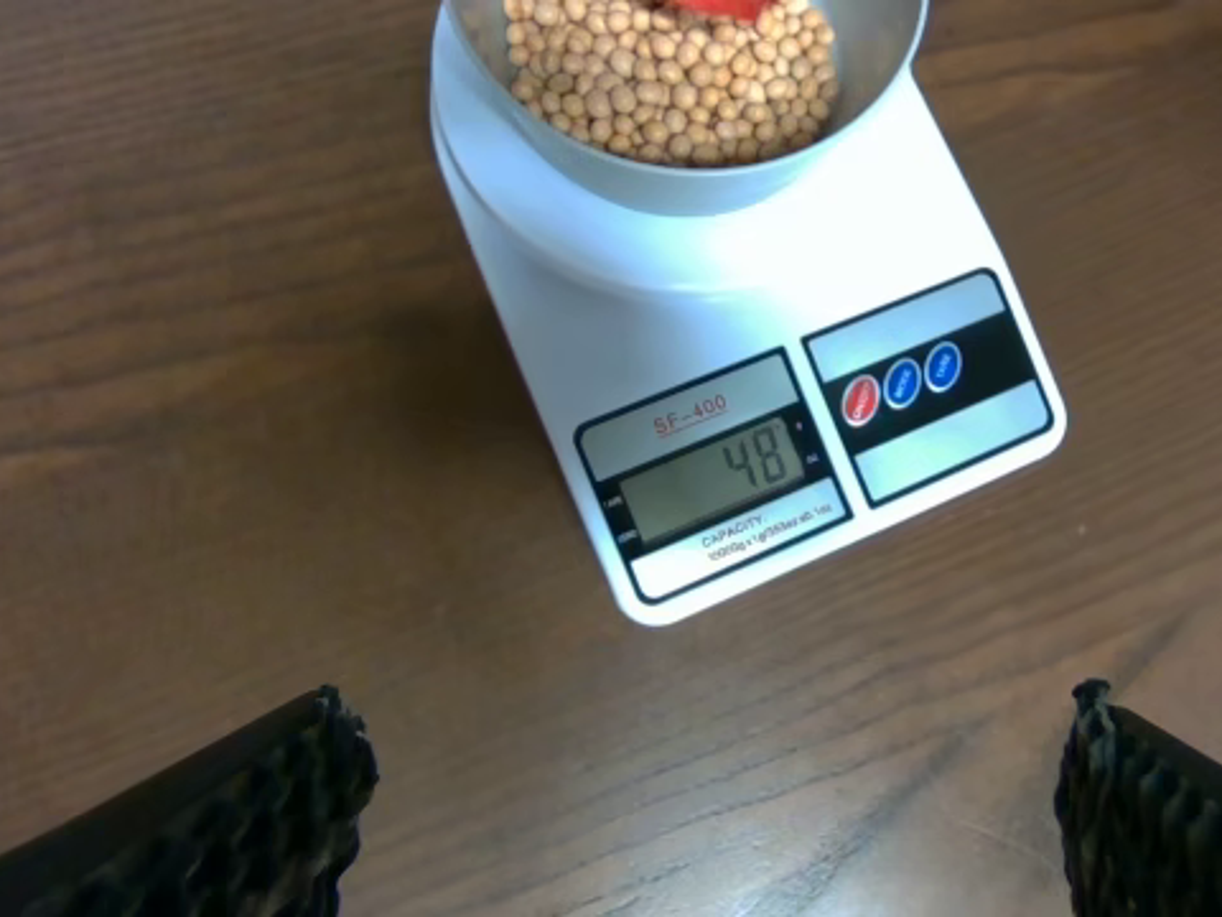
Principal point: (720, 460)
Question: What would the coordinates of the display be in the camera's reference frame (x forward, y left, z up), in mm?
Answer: (242, -3, -3)

